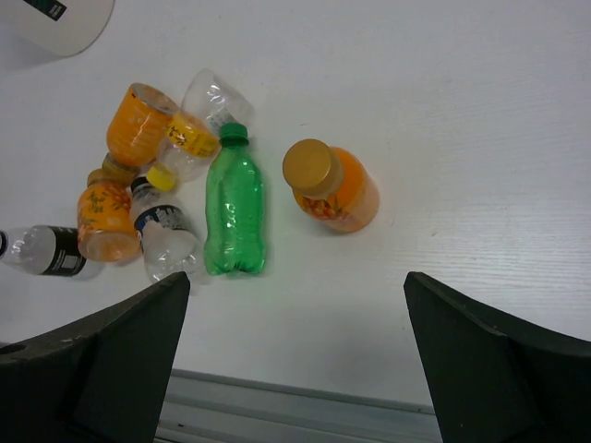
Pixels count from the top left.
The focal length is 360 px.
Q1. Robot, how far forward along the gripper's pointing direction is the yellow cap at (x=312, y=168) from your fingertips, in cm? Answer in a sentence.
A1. In the pointing direction, the distance still to close between the jaws and the yellow cap at (x=312, y=168) is 11.1 centimetres.

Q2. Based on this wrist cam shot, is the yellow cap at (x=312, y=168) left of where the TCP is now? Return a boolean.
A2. False

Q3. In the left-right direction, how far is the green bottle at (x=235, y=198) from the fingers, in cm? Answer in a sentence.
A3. Measured sideways from the fingers, the position of the green bottle at (x=235, y=198) is 6.1 centimetres left.

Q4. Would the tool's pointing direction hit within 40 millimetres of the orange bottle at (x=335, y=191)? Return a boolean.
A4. False

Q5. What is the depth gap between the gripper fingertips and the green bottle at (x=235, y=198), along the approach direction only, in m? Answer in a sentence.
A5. Counting only the direction the gripper points, the green bottle at (x=235, y=198) is ahead of the jaw tips by 0.179 metres.

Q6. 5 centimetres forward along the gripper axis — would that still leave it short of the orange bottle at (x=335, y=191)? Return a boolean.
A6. True

